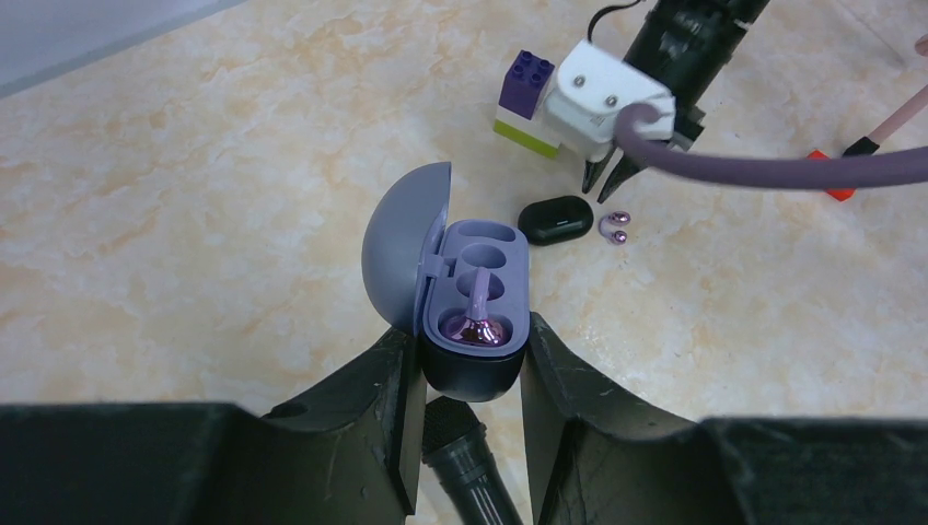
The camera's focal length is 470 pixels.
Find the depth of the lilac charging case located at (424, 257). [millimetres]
127

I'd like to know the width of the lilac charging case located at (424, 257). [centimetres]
6.1

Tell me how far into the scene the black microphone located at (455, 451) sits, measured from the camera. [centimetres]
31.3

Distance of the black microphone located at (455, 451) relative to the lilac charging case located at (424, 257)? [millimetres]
225

